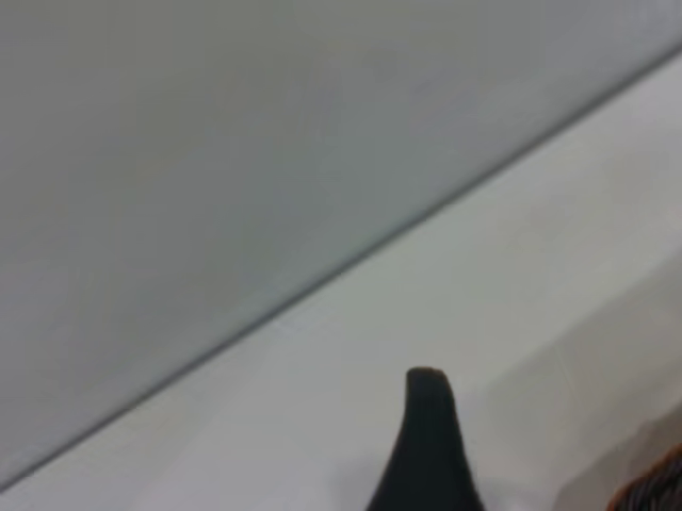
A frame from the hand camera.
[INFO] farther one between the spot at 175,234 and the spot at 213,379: the spot at 213,379
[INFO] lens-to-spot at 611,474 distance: 48.8 centimetres
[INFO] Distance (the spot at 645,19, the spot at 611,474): 38.0 centimetres
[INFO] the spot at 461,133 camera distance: 54.8 centimetres
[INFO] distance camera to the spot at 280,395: 54.7 centimetres
